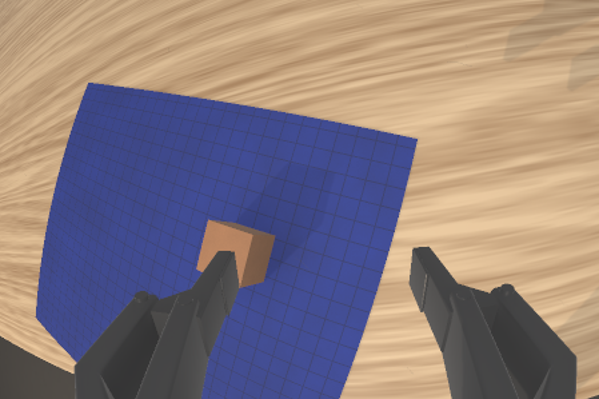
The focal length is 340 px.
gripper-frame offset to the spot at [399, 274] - 5.3 cm right; 5.4 cm down; 8.0 cm forward
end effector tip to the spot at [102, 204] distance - 29.3 cm
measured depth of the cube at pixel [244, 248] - 21.2 cm
